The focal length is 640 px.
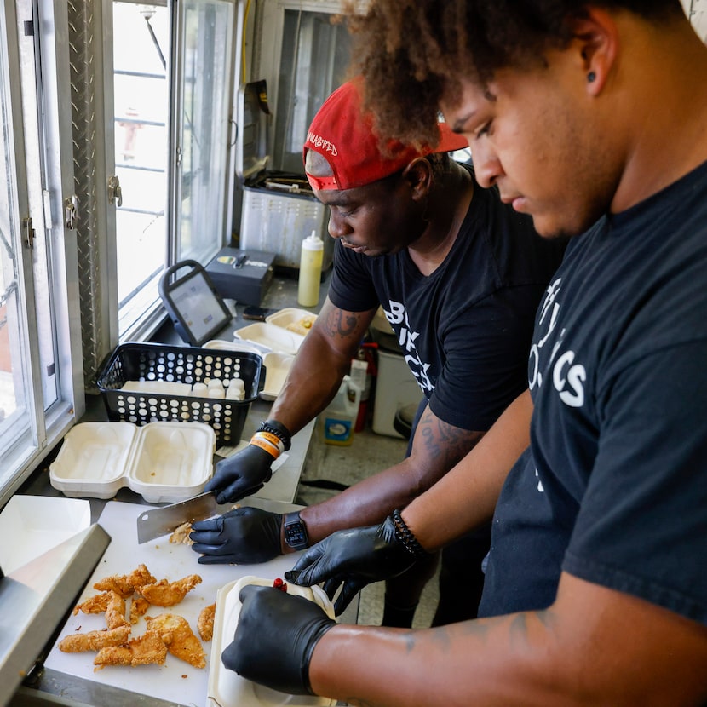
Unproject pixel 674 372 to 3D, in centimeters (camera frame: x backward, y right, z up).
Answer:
(-63, 31, -2)

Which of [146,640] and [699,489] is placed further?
[146,640]

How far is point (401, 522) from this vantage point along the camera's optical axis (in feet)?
4.37

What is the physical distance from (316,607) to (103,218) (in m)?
1.33

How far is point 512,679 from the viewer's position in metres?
0.77

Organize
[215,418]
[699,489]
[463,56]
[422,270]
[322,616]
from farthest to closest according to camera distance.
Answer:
[215,418] → [422,270] → [322,616] → [463,56] → [699,489]

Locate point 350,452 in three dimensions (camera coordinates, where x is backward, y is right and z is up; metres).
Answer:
(-3.58, -0.02, -0.55)

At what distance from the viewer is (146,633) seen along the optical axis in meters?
1.25

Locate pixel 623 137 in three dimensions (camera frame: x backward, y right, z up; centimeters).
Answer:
(-74, 31, 25)

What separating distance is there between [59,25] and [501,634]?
5.05ft

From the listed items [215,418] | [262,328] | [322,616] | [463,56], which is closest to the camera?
[463,56]

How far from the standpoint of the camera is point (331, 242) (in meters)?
3.45

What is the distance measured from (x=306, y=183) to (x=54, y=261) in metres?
2.01

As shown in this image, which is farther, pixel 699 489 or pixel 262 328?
pixel 262 328

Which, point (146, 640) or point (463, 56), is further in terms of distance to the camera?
point (146, 640)

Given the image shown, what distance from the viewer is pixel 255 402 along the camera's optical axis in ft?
7.14

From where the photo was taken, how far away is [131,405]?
5.94ft

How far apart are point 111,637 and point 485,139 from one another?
1.09 metres

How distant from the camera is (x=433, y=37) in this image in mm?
762

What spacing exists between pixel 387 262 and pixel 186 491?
0.76m

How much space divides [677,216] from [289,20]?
3.29m

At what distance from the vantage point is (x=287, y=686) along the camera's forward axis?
3.37ft

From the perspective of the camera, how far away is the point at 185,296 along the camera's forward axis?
96.5 inches
